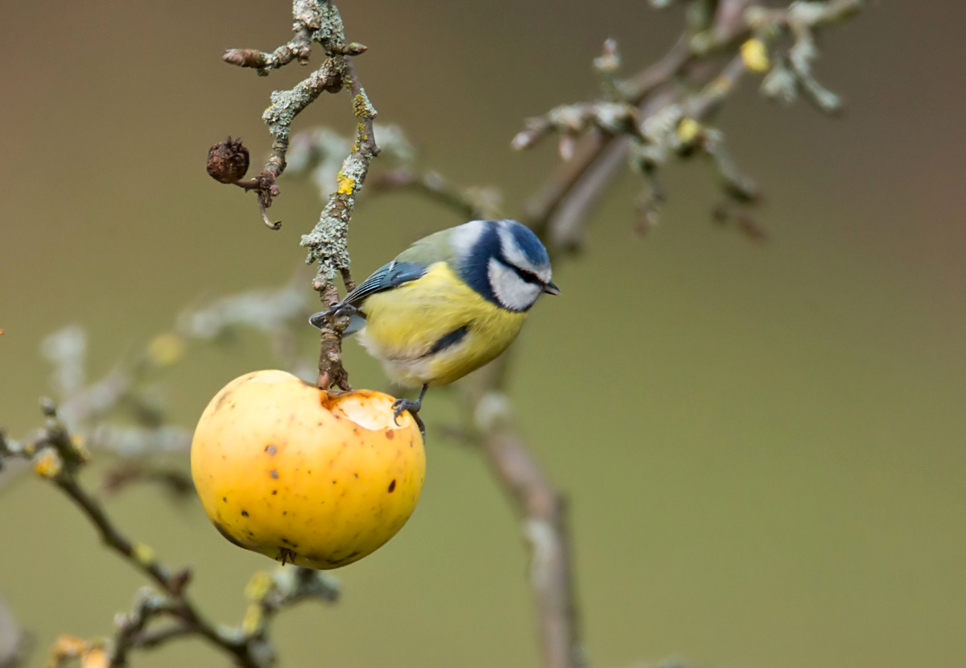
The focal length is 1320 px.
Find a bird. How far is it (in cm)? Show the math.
Position in the image: (446, 304)
Opposite edges: (369, 351), (542, 245)
Size in the image = √((542 - 369)² + (351 - 245)²) = 203 px
Physical size ≈ 7.4 cm
Distance from the camera = focal length × physical size / size in the image = 1320 × 7.4 / 203 = 48.1 cm
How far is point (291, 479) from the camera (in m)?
0.352
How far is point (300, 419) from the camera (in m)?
0.355
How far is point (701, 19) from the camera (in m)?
0.531
